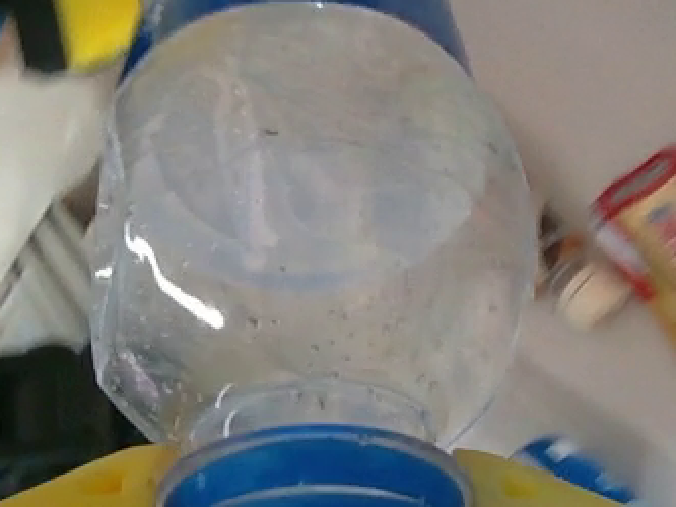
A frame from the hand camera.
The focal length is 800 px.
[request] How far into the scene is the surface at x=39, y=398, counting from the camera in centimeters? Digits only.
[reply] 43
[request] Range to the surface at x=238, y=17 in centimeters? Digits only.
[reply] 10
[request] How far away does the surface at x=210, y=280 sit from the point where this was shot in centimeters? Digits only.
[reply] 9
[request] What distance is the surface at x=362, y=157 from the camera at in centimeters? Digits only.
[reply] 9
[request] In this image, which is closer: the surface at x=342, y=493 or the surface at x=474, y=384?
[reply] surface at x=342, y=493
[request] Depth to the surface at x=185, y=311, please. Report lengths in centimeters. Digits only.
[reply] 9
